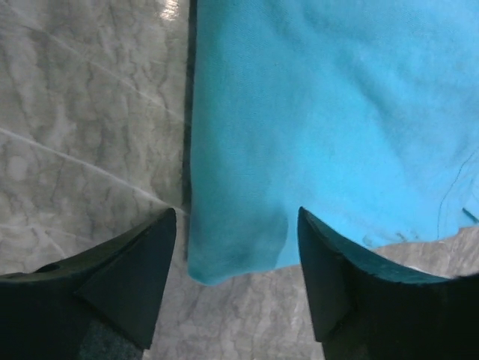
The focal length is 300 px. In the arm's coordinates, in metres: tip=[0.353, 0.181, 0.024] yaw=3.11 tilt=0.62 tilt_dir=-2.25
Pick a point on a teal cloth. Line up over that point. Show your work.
Teal cloth: pixel (337, 106)
Spot straight below the gripper: (233, 213)
Offset right in the picture ≈ 0.058 m
Offset up in the picture ≈ 0.049 m
Picture right, in the arm's axes = (cos(yaw), sin(yaw)) = (cos(3.11), sin(3.11)) = (-1.000, 0.032)
Picture up, in the arm's axes = (-sin(yaw), cos(yaw)) = (-0.032, -1.000)
Move = offset right × picture right + offset up × picture up = 0.058 × (-1.000, 0.032) + 0.049 × (-0.032, -1.000) = (-0.060, -0.047) m
New position = tip + move = (0.353, 0.181) + (-0.060, -0.047) = (0.293, 0.134) m
Length of the move = √((-0.060)² + (-0.047)²) = 0.076 m
Lined up already (within 0.02 m)? 0.076 ≥ 0.02, so no
